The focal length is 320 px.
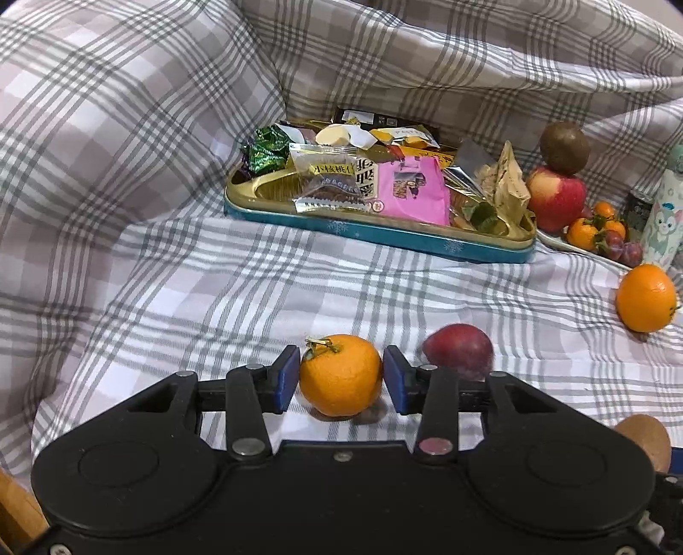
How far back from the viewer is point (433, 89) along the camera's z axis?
13.46 inches

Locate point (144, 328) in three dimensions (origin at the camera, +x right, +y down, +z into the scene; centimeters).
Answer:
(-13.8, 3.6, 18.8)

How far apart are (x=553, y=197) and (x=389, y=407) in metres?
0.277

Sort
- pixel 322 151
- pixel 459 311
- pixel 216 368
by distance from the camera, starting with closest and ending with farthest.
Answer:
pixel 216 368 → pixel 459 311 → pixel 322 151

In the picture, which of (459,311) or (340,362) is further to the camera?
(459,311)

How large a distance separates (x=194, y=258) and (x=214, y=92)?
0.180 metres

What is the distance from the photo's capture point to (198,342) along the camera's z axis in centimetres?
18.7

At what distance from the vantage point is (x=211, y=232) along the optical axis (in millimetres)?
256

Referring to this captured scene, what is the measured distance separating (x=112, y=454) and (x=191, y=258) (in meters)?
0.218

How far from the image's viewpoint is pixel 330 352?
0.147m

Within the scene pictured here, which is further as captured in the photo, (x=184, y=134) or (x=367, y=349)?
(x=184, y=134)

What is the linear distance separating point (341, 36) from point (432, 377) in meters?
0.356

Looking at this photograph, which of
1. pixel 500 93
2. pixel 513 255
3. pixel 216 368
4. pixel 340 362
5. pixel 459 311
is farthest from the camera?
pixel 500 93

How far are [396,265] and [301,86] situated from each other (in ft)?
0.921

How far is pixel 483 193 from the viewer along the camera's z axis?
0.275m

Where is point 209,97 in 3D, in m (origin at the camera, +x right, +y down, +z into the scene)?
(-0.136, -0.184, 0.267)

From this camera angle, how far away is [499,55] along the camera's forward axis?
257 millimetres

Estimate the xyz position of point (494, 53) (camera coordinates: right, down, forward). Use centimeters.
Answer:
(16.9, -24.8, 25.7)

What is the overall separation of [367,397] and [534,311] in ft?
0.558

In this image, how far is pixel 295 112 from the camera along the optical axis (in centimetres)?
39.0

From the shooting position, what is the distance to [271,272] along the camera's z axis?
239 mm

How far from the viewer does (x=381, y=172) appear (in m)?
0.268

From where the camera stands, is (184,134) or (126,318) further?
(184,134)
